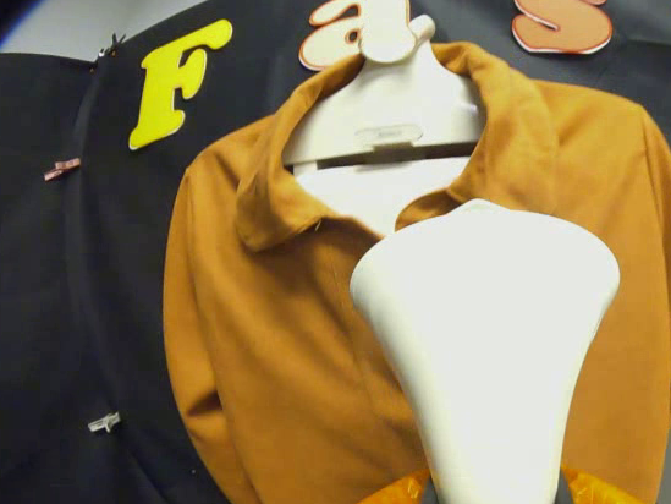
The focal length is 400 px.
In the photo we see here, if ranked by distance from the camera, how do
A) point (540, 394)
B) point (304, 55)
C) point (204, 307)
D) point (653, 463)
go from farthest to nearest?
point (304, 55), point (204, 307), point (653, 463), point (540, 394)

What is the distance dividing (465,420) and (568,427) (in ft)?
0.577

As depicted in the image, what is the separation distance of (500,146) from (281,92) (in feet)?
1.891

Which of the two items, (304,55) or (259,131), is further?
(304,55)

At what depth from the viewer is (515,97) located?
8.64 inches

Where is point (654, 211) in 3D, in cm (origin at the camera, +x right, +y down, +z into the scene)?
(19.6, -3.8, 19.4)

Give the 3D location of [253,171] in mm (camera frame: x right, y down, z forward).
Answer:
(-61, -63, 272)

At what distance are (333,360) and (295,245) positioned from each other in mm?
91

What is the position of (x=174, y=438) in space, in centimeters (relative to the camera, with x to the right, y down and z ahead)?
(-42.7, 44.8, 79.1)

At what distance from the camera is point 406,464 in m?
0.252

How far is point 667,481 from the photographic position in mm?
194

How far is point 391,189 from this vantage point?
0.247m

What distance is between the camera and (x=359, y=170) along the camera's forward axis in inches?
10.28

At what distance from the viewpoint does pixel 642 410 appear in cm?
18.4

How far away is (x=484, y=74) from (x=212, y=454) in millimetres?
391

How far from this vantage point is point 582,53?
557mm

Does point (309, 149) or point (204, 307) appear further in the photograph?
point (204, 307)

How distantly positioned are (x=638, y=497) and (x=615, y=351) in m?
0.139

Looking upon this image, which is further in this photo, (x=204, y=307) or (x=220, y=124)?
(x=220, y=124)

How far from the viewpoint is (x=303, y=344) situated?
272 mm

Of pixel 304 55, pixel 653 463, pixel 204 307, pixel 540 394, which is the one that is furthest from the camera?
pixel 304 55

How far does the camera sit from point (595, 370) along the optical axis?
0.664 ft

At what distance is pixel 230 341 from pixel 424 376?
21.2cm
